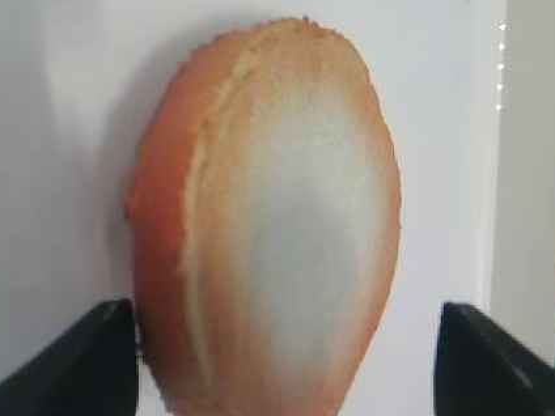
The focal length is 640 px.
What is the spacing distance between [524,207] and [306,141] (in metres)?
0.122

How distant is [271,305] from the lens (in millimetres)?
125

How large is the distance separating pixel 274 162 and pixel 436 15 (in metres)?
0.094

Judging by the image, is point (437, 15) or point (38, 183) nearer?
point (38, 183)

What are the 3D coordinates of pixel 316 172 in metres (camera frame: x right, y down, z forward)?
(0.008, -0.007, 0.131)

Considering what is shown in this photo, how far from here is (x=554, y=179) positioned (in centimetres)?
21.2

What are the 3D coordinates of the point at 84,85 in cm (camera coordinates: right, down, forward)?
(-4.1, -2.6, 13.4)

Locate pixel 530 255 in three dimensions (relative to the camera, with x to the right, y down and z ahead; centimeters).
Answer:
(8.8, 1.7, 22.4)

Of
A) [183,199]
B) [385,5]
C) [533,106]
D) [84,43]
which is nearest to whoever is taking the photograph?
[183,199]

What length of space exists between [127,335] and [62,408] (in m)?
0.028

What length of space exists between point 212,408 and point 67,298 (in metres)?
0.045

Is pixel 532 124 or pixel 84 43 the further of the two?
pixel 532 124

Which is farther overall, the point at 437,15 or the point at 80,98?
the point at 437,15

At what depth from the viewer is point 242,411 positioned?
0.124 m

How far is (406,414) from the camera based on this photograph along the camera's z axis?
0.223 metres

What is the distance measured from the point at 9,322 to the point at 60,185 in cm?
3.1

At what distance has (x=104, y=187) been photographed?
0.142 m

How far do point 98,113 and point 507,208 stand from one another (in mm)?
148

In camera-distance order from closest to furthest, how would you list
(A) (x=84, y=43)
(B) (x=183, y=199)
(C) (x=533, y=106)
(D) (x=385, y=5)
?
(B) (x=183, y=199), (A) (x=84, y=43), (D) (x=385, y=5), (C) (x=533, y=106)

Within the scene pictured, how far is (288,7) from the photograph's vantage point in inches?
6.21

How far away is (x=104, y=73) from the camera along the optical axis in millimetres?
136

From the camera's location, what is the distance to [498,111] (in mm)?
215

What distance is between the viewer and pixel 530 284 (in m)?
0.227
